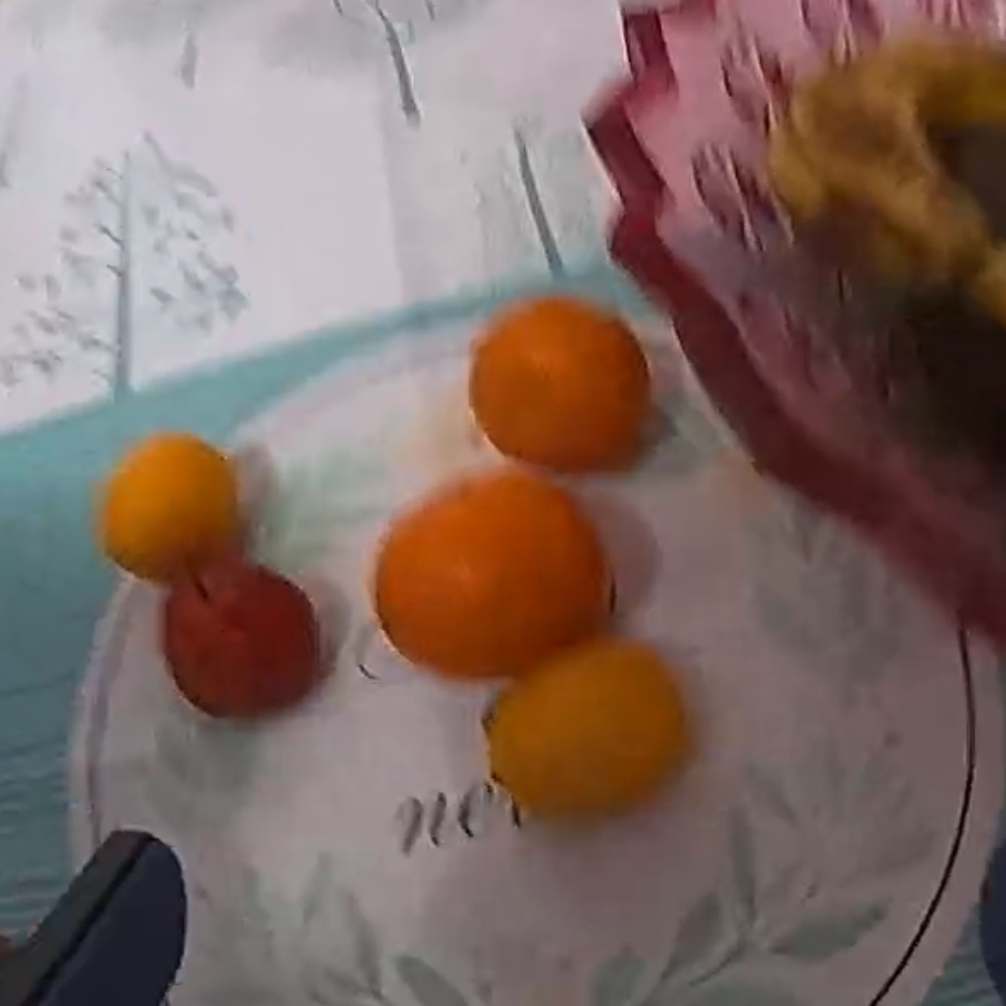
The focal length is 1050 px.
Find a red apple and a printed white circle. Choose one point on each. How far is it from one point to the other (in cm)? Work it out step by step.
Red apple: pixel (238, 638), depth ~ 20.6 cm
Printed white circle: pixel (459, 1003), depth ~ 18.8 cm
Gap across the image ~ 8.3 cm
Depth gap = 20.6 - 18.8 = 1.8 cm
Distance = sqrt(gap across the image**2 + depth gap**2) = sqrt(8.3**2 + 1.8**2) = 8.5 cm
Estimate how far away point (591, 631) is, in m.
0.203
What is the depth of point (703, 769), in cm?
20.6
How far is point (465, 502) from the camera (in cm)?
20.0
